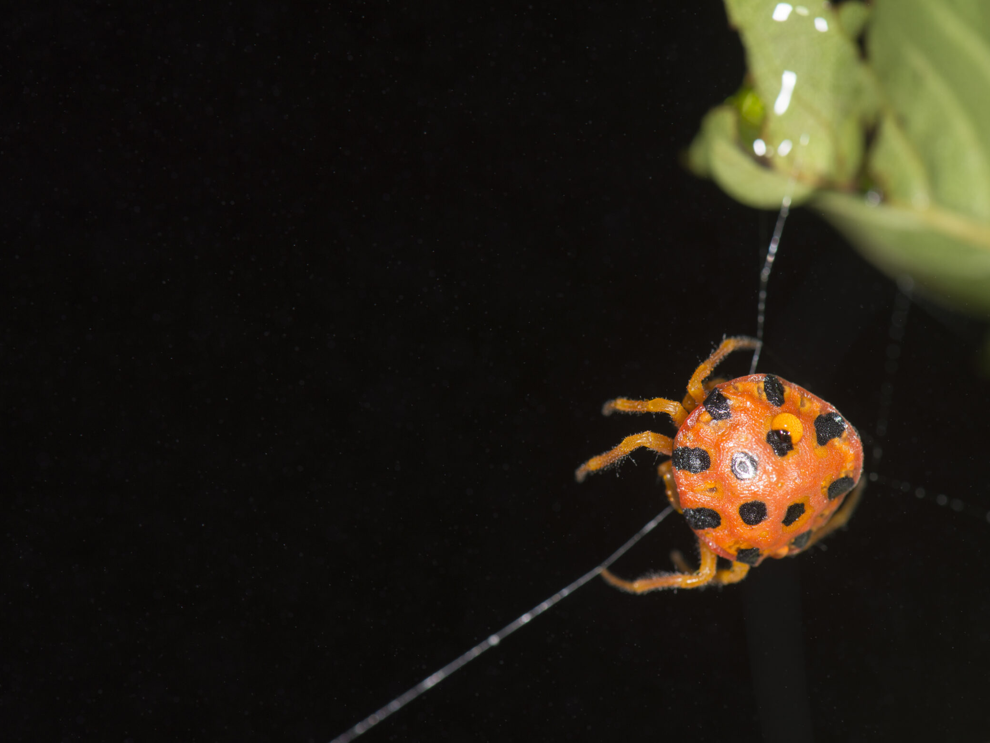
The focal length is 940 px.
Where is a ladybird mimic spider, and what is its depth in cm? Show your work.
Pixel: (744, 469)
Edge pixels: (580, 481), (861, 444)
Span in pixels = sqrt((861 - 580)^2 + (481 - 444)^2) = 283 px
Physical span ≈ 1.1 cm
Distance from the camera = focal length * physical span / span in pixels = 940 * 1.1 / 283 = 3.7 cm
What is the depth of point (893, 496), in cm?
4.3
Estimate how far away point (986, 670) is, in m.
0.04
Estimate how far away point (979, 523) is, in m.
0.04
